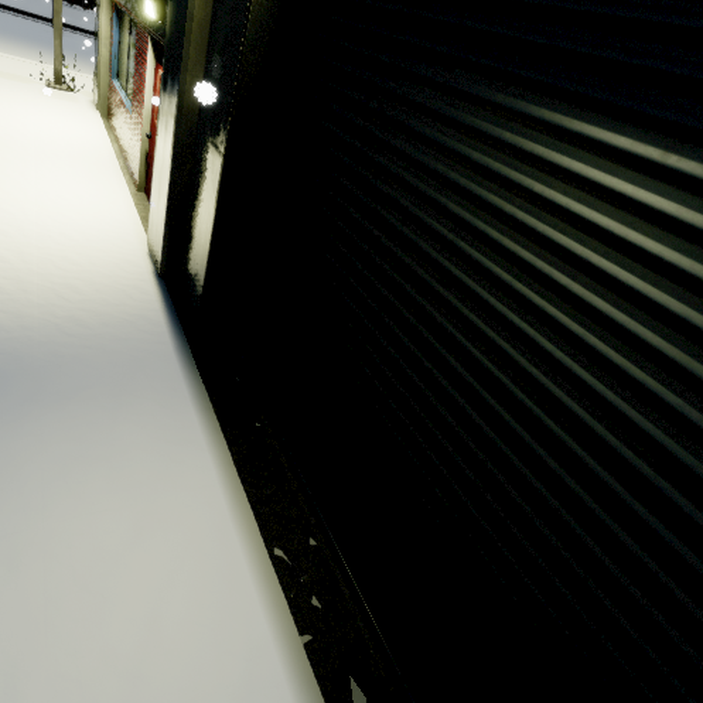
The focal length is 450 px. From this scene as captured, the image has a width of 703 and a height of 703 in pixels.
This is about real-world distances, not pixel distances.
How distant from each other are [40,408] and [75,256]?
2.59 m

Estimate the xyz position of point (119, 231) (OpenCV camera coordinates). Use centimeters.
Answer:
(-320, -172, 646)

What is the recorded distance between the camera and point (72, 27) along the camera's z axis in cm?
2111

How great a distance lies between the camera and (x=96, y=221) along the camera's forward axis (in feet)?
21.3

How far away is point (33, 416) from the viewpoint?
370 centimetres

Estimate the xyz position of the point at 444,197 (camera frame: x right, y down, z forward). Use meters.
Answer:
(0.50, -0.83, 2.32)

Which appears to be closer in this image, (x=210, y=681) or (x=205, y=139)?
(x=210, y=681)

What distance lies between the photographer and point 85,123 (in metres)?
9.86

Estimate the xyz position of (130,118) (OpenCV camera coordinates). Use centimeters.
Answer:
(-400, -431, 829)

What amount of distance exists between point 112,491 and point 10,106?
9835 millimetres

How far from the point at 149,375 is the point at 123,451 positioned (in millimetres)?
900

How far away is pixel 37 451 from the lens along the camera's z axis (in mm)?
3483

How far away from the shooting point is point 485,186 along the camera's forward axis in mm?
2088

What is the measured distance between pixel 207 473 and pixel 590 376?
2970 mm

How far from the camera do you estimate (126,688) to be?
102 inches

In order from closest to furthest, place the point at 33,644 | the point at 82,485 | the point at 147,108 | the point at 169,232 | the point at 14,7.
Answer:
1. the point at 33,644
2. the point at 82,485
3. the point at 169,232
4. the point at 147,108
5. the point at 14,7

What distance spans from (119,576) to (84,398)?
1605 mm

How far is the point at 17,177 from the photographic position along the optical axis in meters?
6.88

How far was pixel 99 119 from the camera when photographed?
1041 centimetres

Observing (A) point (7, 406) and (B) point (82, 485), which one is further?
(A) point (7, 406)

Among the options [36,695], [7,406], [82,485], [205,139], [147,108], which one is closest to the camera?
[36,695]

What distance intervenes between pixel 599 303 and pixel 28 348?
15.1 ft

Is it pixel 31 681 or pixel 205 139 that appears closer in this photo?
pixel 31 681
